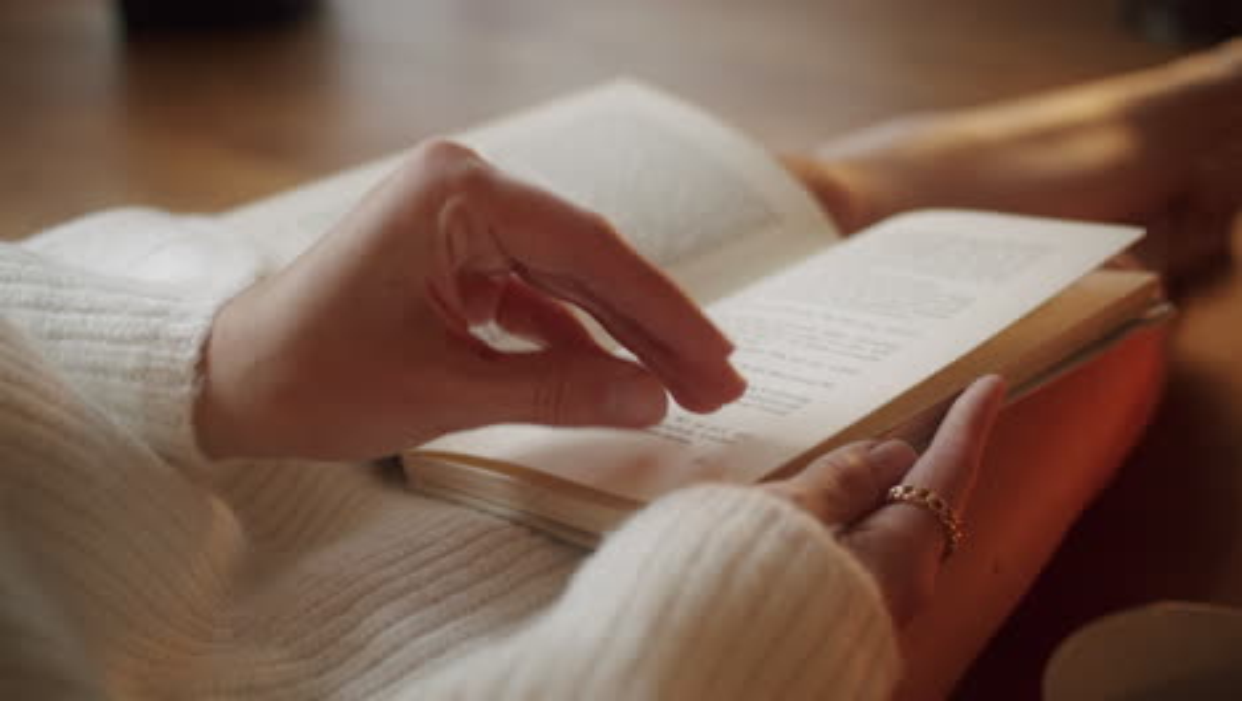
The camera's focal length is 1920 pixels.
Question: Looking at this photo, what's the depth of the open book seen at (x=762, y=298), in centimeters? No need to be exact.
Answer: 55 cm

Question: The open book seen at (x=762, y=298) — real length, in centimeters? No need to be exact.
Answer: 25 cm

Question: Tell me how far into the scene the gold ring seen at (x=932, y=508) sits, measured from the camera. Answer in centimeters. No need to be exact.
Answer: 44 cm

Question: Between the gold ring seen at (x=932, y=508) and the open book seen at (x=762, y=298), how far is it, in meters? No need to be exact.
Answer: 0.13 m

